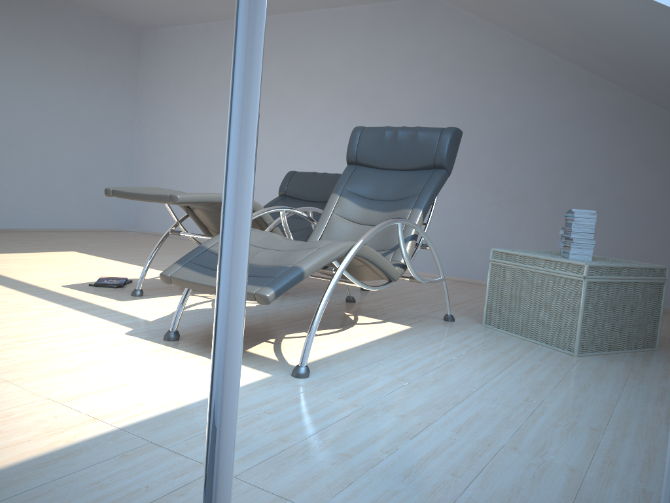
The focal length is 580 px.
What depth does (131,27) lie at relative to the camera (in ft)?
27.2

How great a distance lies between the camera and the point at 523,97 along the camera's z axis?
5.64 metres

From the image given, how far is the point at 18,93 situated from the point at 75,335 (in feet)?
18.2

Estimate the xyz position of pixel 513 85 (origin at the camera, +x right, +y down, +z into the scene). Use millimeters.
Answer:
(1755, -1626, 5689)

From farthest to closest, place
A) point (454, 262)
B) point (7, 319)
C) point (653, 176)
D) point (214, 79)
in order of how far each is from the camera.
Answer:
point (214, 79), point (454, 262), point (653, 176), point (7, 319)

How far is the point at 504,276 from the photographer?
11.9 feet

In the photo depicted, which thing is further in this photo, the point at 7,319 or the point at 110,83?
the point at 110,83

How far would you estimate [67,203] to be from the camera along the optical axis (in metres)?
7.76

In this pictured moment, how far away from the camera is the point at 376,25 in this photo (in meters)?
6.45

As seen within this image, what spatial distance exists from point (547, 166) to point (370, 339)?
130 inches

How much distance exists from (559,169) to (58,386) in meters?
4.80

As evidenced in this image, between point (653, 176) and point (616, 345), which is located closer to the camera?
point (616, 345)

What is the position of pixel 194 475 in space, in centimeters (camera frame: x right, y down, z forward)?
(-36, 58, 150)

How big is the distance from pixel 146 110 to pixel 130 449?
25.0 ft

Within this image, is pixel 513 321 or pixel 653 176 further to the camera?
pixel 653 176

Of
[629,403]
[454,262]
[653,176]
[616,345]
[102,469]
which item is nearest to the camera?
[102,469]

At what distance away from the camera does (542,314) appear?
3360mm

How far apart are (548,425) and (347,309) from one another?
201 cm

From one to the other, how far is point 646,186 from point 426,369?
11.7 feet

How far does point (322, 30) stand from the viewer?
22.4 feet

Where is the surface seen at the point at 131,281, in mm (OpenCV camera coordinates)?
(-1501, 219, 4274)

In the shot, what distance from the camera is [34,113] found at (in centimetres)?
724

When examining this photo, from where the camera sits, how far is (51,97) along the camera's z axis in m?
7.39
